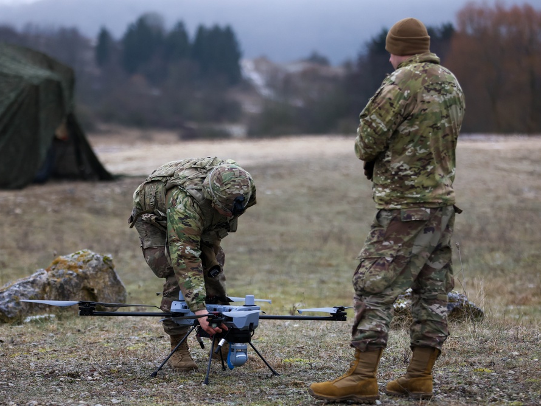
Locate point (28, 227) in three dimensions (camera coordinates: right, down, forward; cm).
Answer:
(-503, 51, 2808)

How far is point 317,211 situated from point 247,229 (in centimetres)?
425

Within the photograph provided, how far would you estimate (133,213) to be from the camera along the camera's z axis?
34.3 feet

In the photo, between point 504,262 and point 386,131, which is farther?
point 504,262

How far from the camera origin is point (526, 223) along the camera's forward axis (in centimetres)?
3026

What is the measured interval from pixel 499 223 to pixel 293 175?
10959mm

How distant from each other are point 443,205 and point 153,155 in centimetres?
4280

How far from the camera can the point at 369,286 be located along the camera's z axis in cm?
786

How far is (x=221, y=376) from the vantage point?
32.2 feet

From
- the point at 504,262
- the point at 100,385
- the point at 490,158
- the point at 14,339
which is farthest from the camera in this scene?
the point at 490,158

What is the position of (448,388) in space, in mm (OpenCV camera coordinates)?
(1175, 1223, 8884)

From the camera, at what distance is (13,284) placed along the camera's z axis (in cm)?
1470

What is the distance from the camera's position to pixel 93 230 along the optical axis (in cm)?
2880

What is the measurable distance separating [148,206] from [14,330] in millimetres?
3862

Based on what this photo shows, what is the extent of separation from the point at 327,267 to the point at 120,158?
88.6 ft

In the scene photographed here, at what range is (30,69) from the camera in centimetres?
3476

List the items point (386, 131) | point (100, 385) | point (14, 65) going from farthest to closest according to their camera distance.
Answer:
point (14, 65)
point (100, 385)
point (386, 131)

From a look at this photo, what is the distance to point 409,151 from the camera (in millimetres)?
8058

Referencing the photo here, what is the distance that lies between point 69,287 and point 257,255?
438 inches

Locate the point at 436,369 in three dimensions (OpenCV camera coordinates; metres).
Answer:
(1.20, 1.21, 9.81)

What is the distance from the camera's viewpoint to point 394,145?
8136mm

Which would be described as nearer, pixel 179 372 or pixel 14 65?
pixel 179 372

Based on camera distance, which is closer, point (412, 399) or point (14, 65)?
point (412, 399)
